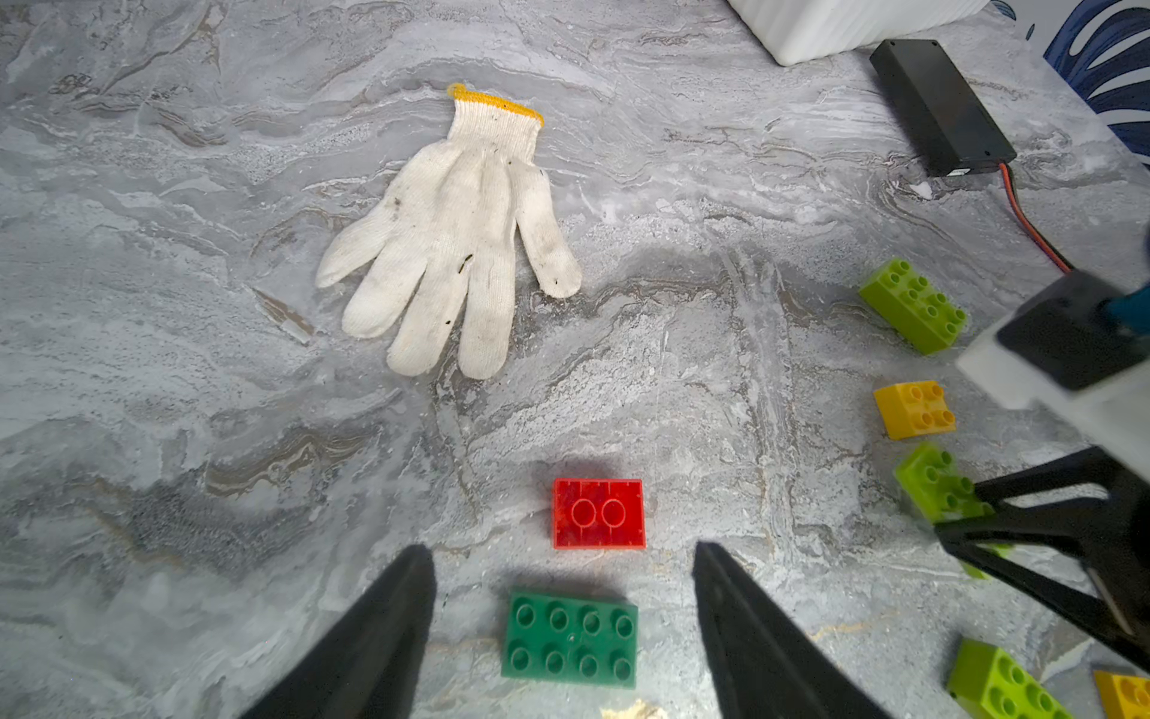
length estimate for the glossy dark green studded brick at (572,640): 0.063 m
